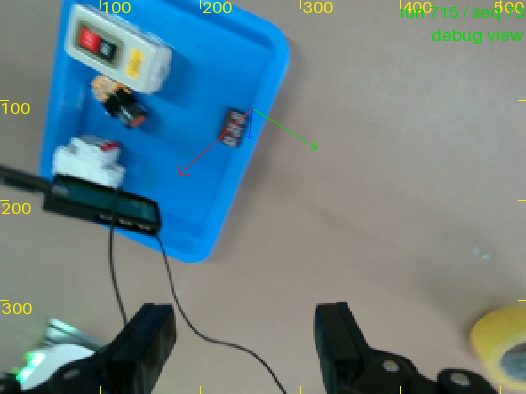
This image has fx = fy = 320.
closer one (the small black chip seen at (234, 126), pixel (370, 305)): the small black chip seen at (234, 126)
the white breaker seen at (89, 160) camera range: 41.6 cm
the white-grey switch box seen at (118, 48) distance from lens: 34.4 cm
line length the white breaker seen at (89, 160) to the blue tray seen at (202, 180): 14.9 cm
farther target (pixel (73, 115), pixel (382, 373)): pixel (73, 115)
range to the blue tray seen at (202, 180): 44.4 cm
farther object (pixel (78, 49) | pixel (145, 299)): pixel (145, 299)
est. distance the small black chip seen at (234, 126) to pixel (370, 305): 33.3 cm
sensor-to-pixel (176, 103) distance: 41.1 cm
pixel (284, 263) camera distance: 47.6 cm
